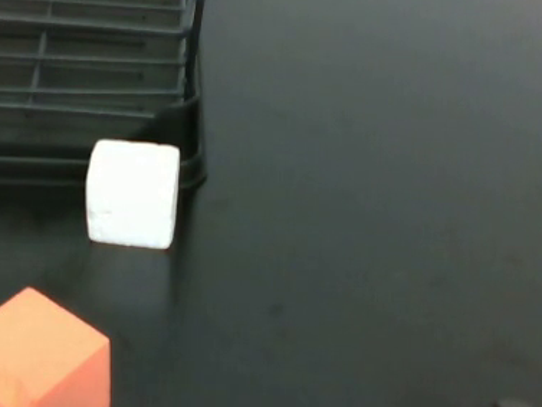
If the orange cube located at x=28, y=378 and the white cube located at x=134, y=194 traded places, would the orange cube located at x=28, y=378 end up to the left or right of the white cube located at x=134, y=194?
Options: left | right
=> right
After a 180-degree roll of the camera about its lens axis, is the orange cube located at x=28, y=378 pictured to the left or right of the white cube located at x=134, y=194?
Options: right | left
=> right
